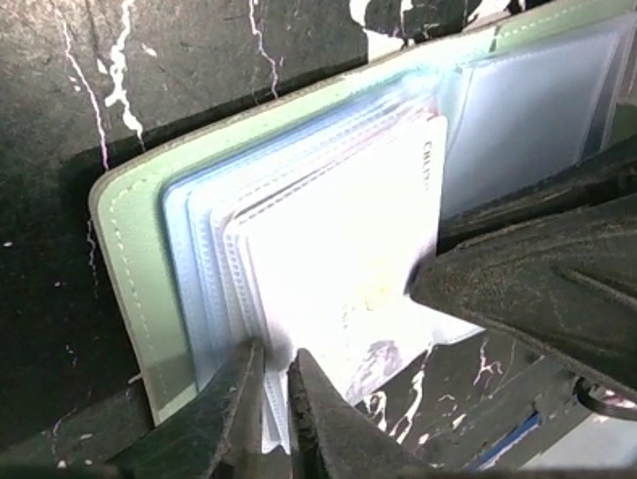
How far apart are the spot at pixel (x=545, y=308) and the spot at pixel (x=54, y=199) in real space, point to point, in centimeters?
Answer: 12.0 centimeters
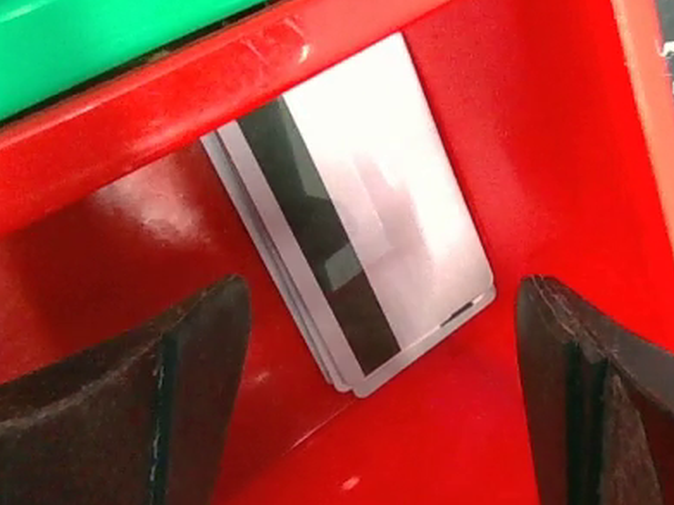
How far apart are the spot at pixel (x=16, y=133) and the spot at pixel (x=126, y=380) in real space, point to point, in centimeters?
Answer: 3.2 centimeters
